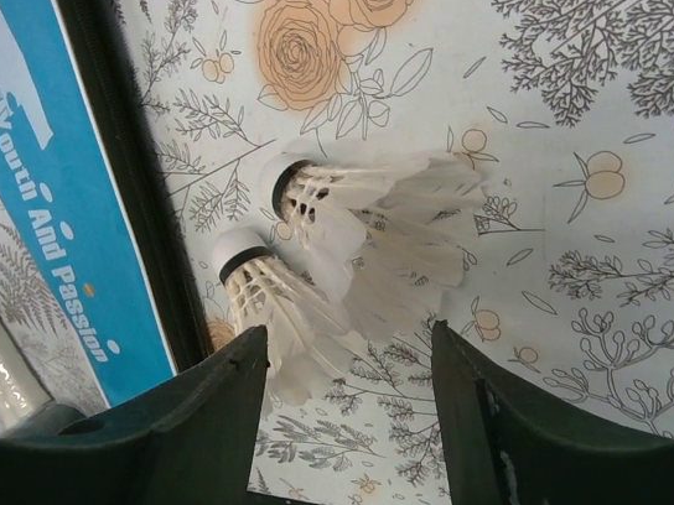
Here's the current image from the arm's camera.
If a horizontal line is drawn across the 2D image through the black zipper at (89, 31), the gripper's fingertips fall below it.
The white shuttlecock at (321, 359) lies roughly 9 cm from the fingertips.
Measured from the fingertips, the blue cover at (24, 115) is 25 cm away.
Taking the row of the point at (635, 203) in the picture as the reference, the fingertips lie below it.
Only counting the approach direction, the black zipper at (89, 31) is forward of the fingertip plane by 14 cm.
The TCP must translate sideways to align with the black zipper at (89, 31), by 12 cm to the left.
